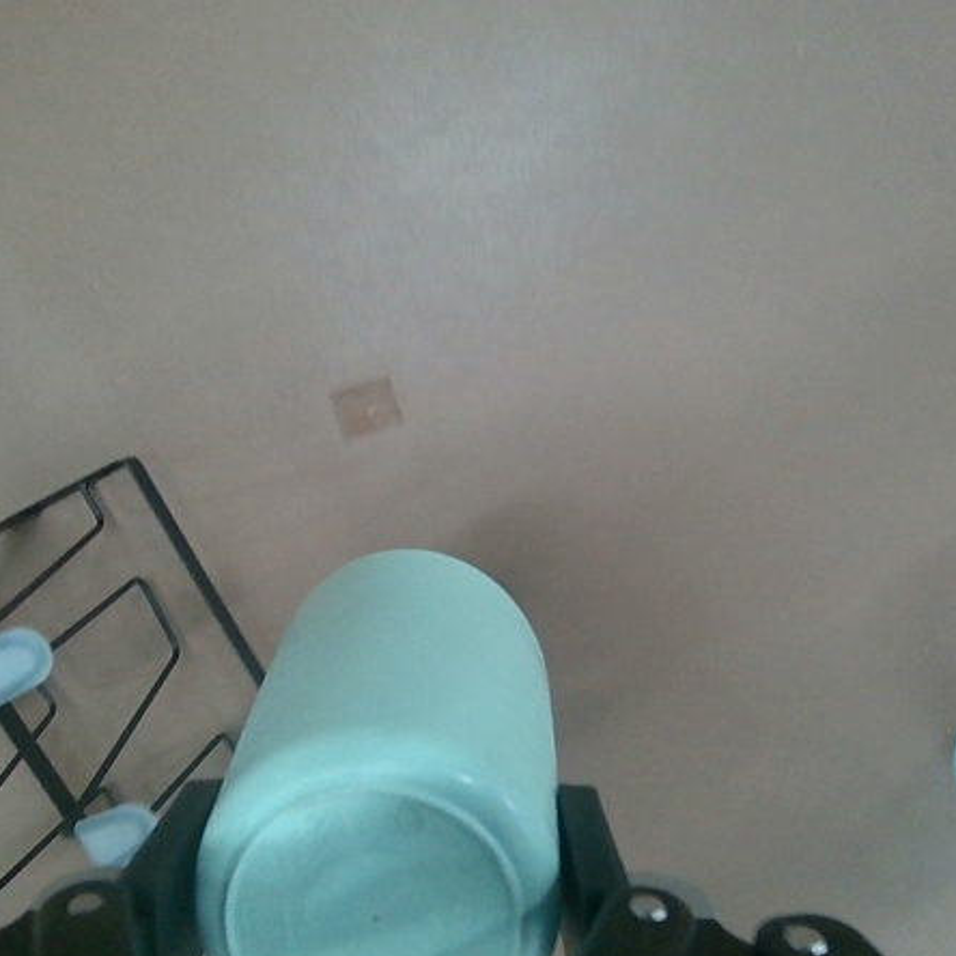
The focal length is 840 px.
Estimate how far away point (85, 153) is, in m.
0.36
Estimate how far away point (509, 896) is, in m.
0.12
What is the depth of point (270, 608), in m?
0.41
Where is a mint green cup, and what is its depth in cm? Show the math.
Pixel: (375, 860)
Edges: (222, 792), (554, 792)
Size in pixels = 554 − 222 = 332 px
Real size ≈ 5.1 cm
Depth = focal length × real size / size in pixels = 840 × 5.1 / 332 = 12.9 cm
